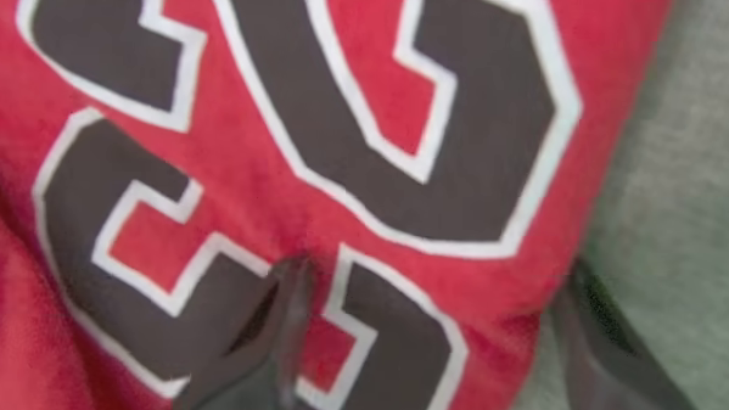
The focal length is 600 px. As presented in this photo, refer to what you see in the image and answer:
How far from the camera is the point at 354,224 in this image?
0.099 metres

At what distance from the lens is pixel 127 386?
13.3 cm

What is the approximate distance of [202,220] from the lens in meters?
0.119

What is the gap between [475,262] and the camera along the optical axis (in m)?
0.088

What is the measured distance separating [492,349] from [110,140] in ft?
0.282

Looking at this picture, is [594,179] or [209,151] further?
[209,151]

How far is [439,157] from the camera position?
85 mm

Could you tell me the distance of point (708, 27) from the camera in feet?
0.228

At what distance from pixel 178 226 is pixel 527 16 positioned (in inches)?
3.07

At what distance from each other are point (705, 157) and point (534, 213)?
0.90 inches

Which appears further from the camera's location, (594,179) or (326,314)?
(326,314)

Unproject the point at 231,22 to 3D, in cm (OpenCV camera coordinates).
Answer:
(-2.1, -2.9, 10.0)

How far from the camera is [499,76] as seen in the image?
0.078 metres

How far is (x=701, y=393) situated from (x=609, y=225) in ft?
0.094

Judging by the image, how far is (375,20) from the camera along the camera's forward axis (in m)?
0.085

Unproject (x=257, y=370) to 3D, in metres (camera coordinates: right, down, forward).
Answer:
(-0.014, 0.022, 0.080)

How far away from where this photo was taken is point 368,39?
0.285 feet

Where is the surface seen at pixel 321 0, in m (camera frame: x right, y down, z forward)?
(-0.006, -0.030, 0.089)

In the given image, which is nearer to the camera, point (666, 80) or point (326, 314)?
point (666, 80)
